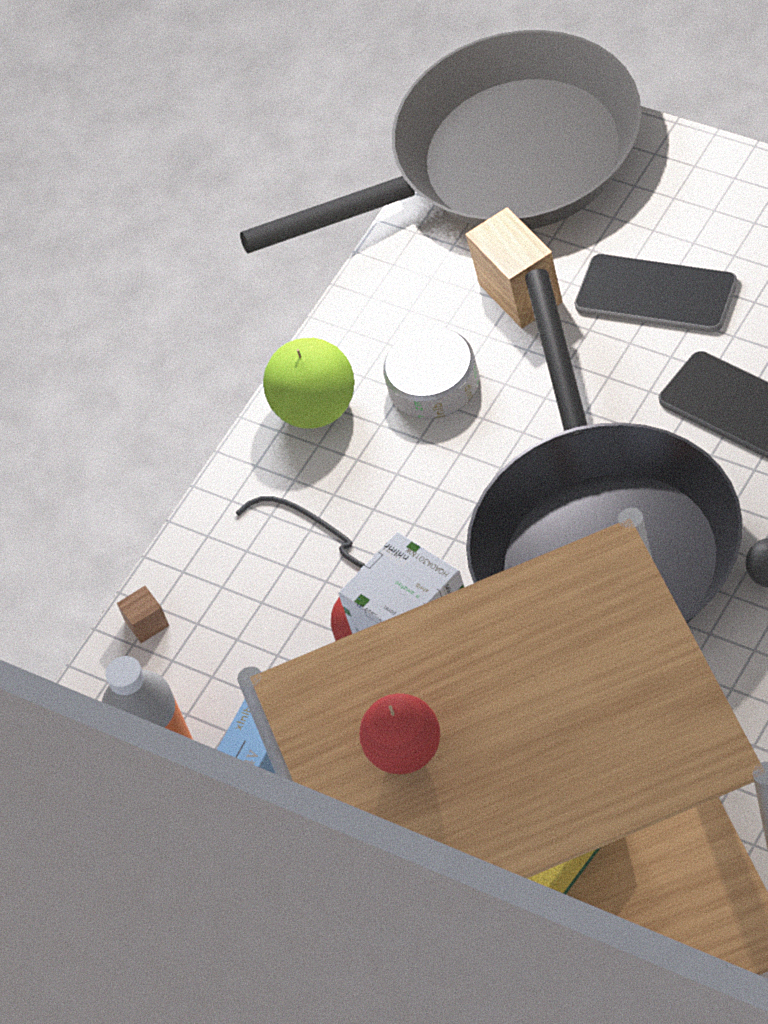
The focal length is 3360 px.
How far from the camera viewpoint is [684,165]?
3181 millimetres

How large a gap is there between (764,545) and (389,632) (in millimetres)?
427

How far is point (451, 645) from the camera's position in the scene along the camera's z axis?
100.99 inches

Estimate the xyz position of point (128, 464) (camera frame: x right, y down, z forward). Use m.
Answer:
(-0.314, -0.058, 4.131)

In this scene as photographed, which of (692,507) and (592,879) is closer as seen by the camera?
(592,879)

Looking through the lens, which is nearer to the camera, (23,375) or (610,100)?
(610,100)

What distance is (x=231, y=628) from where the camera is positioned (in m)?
2.97

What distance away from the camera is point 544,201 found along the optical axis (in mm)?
3182

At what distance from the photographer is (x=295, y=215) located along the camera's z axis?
10.329 ft

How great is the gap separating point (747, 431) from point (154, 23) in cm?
181.6

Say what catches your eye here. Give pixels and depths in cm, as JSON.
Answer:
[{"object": "phone", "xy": [656, 292], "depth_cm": 308.7}]

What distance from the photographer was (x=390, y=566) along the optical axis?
8.983 ft

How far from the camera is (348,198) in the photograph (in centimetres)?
316.2

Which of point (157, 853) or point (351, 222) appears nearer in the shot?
point (157, 853)

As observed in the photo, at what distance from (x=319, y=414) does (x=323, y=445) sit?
0.04 metres

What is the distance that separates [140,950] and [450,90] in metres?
1.04

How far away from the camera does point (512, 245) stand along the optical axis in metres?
3.07

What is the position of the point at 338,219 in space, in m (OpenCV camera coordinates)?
(-0.043, -0.275, 3.160)
